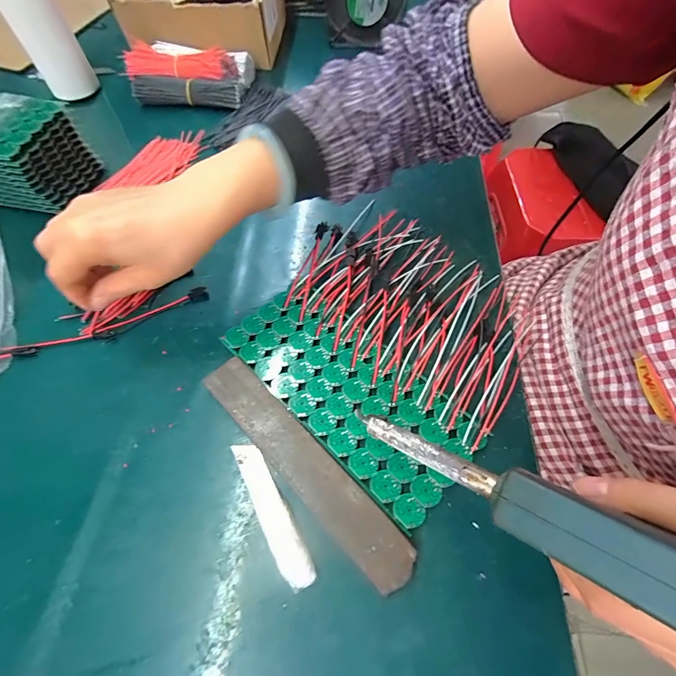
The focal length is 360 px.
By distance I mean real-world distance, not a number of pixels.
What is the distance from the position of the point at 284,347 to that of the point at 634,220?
253 mm

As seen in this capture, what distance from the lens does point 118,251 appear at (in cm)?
23.9

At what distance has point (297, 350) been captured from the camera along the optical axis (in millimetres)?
315

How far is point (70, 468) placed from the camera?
0.909 ft

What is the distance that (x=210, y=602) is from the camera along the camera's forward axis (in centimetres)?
23.3

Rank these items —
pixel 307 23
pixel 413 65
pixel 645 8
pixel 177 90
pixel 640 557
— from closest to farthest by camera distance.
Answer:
1. pixel 640 557
2. pixel 645 8
3. pixel 413 65
4. pixel 177 90
5. pixel 307 23

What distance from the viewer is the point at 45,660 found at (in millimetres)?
220

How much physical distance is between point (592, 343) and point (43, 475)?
0.425 m

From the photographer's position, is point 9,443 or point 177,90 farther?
point 177,90

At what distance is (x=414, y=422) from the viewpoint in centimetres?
28.2

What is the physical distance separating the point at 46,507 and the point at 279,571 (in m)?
0.177

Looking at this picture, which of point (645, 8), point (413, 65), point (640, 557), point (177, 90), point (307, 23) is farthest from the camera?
point (307, 23)

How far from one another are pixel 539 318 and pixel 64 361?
45.4cm

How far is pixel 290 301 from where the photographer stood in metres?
0.341

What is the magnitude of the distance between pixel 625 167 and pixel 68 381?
0.931m

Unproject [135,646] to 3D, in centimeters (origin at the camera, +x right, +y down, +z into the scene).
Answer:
(-12.6, 19.1, 22.5)

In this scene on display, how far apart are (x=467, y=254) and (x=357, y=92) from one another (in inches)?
7.35

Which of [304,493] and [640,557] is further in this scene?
[304,493]

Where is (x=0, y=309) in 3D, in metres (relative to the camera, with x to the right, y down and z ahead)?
(-0.311, -0.026, 0.334)

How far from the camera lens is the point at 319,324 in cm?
32.8

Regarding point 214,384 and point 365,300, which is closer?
point 214,384

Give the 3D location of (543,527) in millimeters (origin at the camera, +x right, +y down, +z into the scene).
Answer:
(88, 81, 155)

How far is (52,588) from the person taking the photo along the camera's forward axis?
9.31 inches
